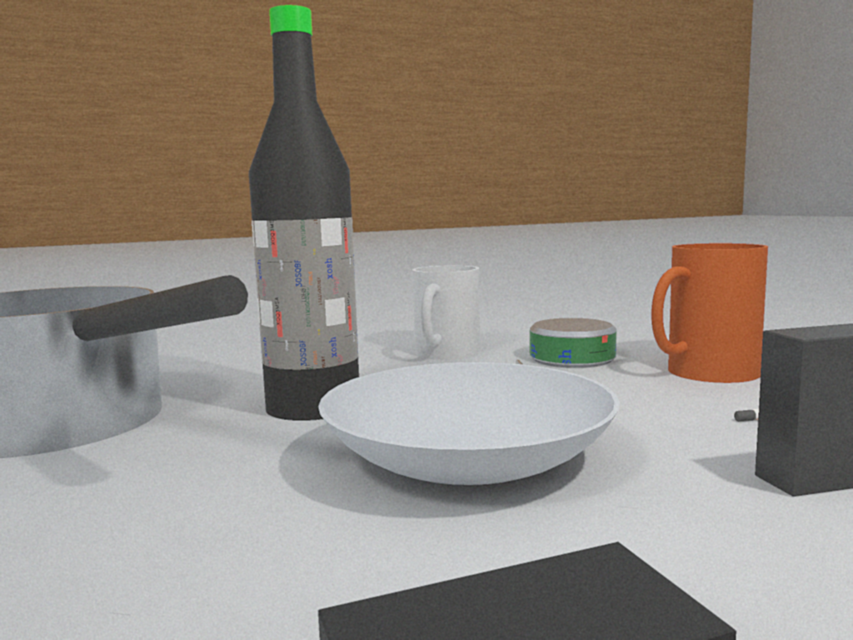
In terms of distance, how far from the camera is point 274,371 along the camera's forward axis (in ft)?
1.71

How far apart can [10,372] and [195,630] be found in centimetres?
27.3

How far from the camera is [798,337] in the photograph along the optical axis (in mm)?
361

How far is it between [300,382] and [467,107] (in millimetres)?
3413

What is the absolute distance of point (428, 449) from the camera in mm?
345

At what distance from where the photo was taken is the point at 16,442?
1.511 ft

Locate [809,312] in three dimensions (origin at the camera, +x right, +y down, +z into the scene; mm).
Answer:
(504, -9, 909)

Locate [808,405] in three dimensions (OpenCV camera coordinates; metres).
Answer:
(0.199, 0.045, 0.360)

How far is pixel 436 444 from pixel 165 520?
0.17 metres

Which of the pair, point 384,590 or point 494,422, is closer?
point 384,590

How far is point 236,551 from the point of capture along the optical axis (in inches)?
12.92

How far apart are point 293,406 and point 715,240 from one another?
6.795 ft

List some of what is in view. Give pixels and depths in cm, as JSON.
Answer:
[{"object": "bowl", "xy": [469, 419], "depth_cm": 49.1}, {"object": "mug", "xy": [713, 312], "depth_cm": 58.2}]

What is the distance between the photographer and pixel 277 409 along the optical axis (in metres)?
0.53

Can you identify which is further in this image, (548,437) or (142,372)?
(142,372)

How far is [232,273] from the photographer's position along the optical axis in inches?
64.67

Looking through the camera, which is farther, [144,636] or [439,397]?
[439,397]

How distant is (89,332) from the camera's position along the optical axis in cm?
45.5
